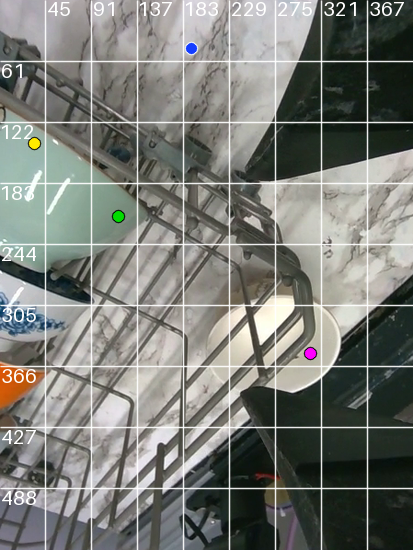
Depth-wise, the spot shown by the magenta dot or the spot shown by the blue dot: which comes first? The spot shown by the blue dot
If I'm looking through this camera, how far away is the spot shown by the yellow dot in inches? 6.3 inches
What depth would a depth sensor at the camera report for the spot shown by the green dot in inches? 7.8 inches
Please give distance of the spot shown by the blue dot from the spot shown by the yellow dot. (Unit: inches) 6.1 inches
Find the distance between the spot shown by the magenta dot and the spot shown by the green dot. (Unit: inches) 9.2 inches
